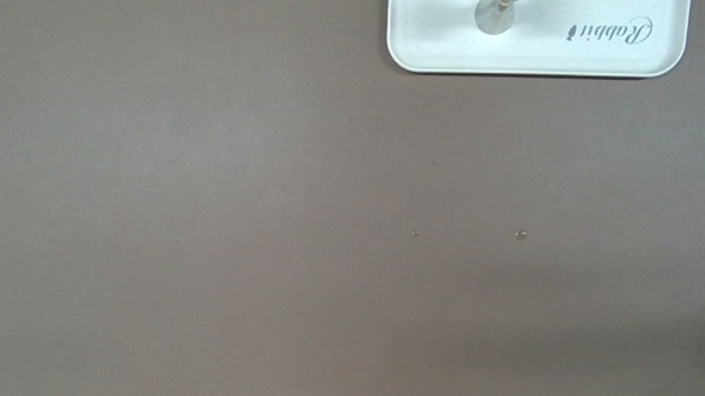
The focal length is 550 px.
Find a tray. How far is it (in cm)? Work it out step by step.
Pixel: (444, 11)
Opposite edges: (388, 2), (690, 2)
Size in the image = 690 - 388 = 302 px
True size: about 31.3 cm
Distance from the camera = focal length * true size / size in the image = 550 * 31.3 / 302 = 57.0 cm
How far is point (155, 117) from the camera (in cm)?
60.2
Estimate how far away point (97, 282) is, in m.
0.631
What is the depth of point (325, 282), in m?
0.620
